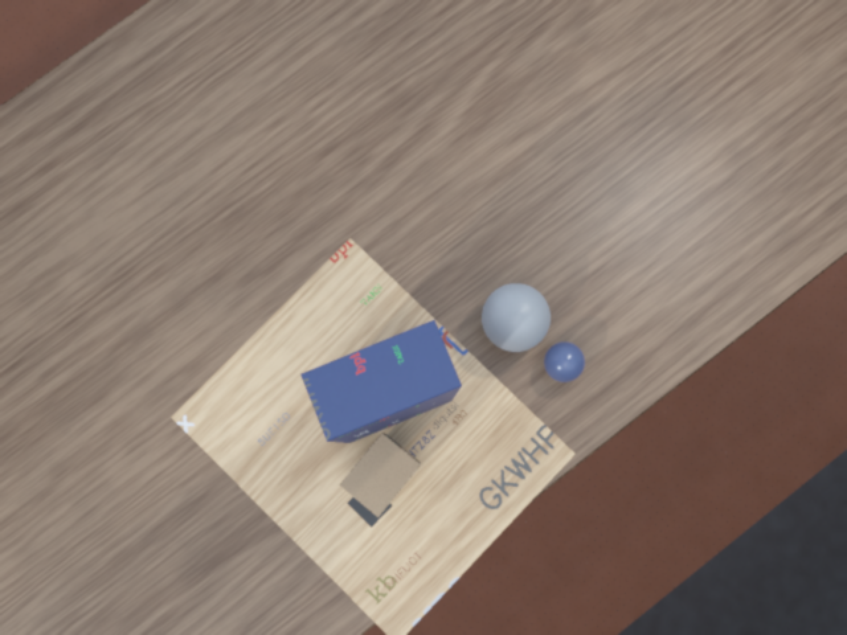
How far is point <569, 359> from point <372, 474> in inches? 9.1
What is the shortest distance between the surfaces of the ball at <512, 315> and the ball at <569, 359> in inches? 0.5
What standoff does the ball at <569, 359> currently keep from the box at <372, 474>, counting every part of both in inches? 6.0
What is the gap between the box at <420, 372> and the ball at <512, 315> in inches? 2.1
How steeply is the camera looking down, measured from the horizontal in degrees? 82
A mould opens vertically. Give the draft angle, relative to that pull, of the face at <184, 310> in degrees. 90
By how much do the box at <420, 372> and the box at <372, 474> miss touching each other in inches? 0.2
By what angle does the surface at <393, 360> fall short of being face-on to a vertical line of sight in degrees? 0
